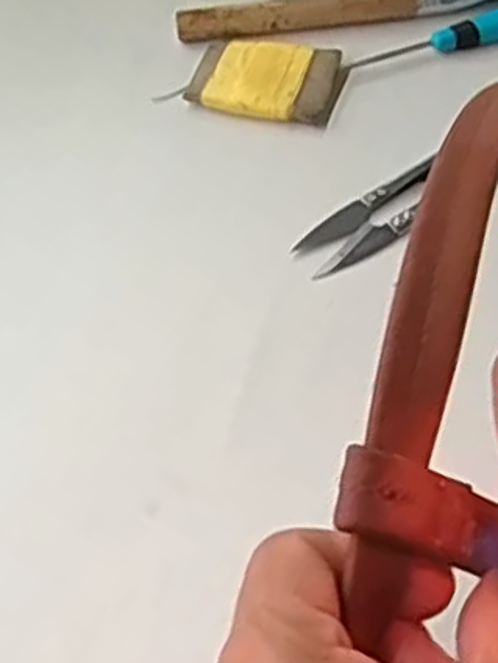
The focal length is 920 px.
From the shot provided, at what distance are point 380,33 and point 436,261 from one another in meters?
0.237

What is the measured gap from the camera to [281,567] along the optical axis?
0.186 metres

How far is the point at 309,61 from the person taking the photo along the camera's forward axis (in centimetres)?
39.1

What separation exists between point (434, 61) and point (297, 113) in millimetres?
72

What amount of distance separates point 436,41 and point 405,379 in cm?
24.5

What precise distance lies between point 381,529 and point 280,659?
0.113 feet

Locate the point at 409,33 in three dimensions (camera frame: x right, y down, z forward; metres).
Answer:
(0.076, -0.140, 0.415)

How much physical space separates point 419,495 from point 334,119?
0.744 ft

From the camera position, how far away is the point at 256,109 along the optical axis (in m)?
0.378

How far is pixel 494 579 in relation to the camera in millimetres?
205

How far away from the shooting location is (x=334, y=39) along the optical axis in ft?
1.346

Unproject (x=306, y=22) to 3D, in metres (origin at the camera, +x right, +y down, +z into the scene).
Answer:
(0.027, -0.143, 0.411)

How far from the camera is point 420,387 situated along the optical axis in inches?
7.89

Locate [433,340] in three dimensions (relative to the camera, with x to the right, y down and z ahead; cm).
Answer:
(4.1, 0.2, 20.4)

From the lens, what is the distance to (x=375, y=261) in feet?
1.073

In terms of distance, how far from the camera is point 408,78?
39.3cm

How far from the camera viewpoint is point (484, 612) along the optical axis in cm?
19.4
